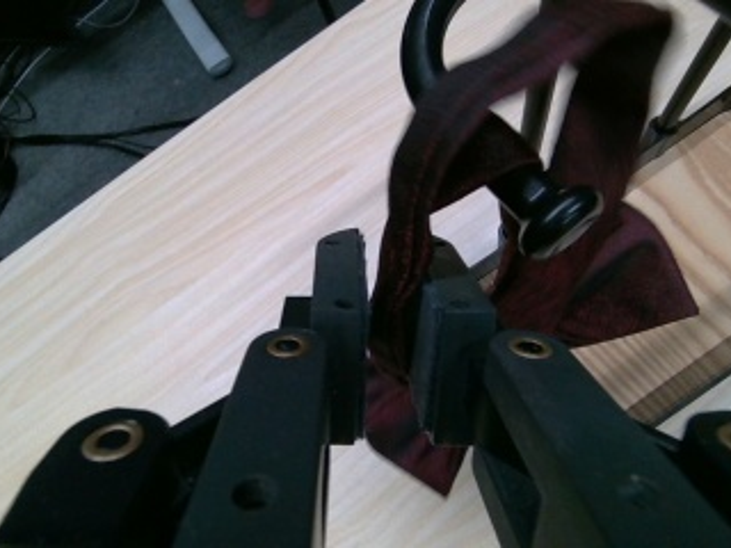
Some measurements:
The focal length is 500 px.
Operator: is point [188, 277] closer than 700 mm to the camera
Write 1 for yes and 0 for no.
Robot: 1
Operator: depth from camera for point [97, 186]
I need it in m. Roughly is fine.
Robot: Around 1.22 m.
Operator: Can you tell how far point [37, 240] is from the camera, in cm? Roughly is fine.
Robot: Around 35 cm.
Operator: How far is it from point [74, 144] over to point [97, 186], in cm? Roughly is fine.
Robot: Around 18 cm.
